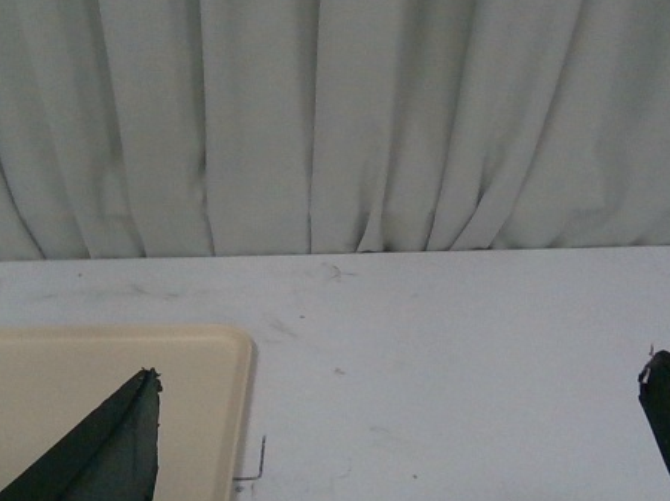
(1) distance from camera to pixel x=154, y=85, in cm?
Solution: 48.9 cm
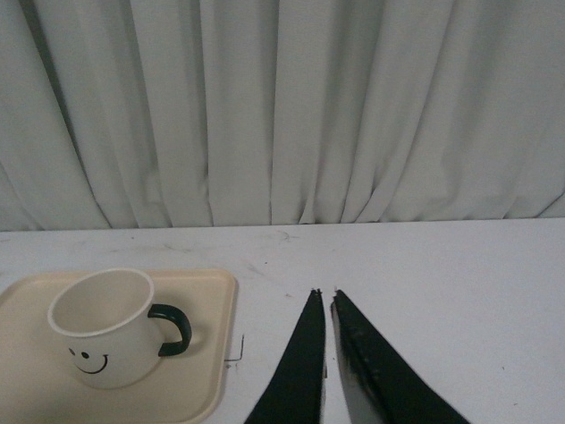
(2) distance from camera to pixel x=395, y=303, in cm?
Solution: 46.3 cm
